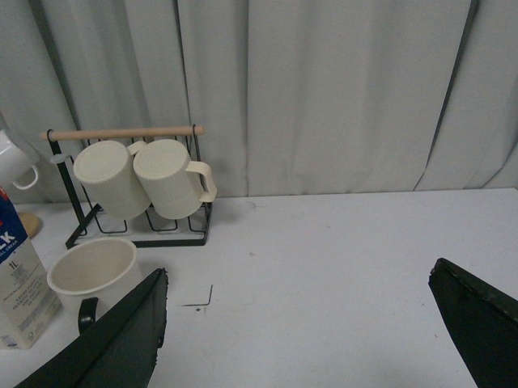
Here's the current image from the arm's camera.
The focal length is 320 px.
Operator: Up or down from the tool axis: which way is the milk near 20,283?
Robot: down
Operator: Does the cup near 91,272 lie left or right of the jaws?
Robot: left
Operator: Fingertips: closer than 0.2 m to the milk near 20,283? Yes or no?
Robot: no
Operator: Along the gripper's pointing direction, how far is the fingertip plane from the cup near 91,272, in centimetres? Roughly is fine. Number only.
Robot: 23
